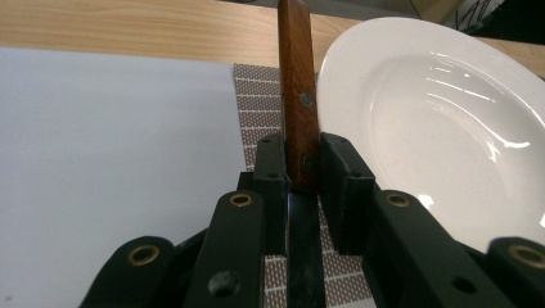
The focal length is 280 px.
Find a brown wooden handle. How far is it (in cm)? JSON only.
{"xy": [297, 90], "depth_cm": 10.4}
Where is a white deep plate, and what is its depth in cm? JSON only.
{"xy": [436, 128], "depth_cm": 20.3}
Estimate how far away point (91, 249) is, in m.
0.121
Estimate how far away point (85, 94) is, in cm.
15.5
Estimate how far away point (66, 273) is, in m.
0.115
